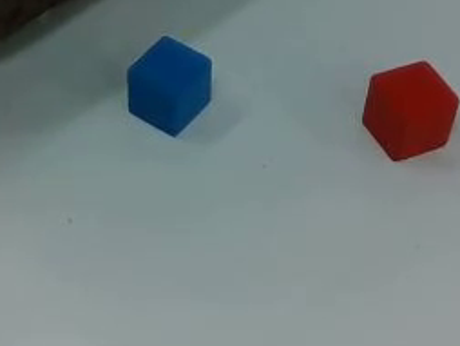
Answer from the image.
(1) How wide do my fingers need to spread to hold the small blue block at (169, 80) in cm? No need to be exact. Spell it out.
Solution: four centimetres
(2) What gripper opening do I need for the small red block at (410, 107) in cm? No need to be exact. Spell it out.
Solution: four centimetres
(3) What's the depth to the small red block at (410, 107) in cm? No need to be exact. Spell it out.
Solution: forty-eight centimetres
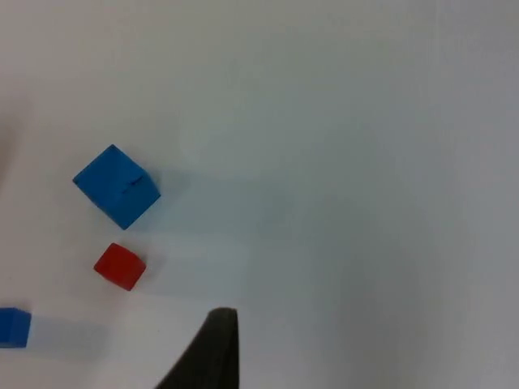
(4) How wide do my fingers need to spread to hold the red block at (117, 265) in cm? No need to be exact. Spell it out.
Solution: four centimetres
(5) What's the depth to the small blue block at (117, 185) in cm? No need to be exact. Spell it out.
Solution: forty-four centimetres
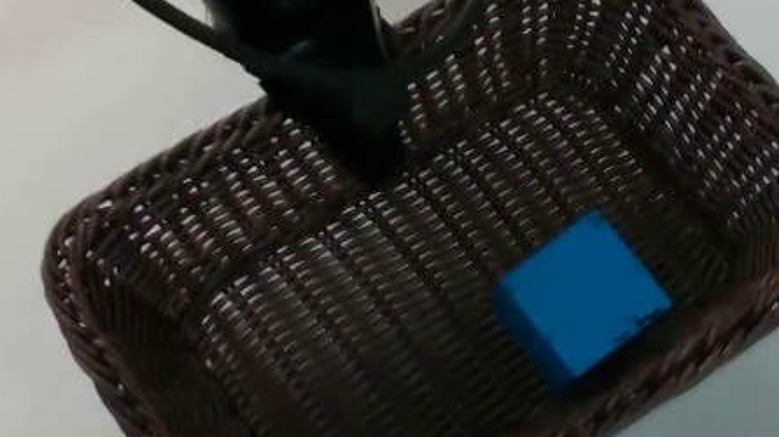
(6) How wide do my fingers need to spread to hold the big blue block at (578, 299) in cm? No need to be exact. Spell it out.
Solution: six centimetres
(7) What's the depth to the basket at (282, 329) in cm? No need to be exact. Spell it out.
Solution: forty-eight centimetres
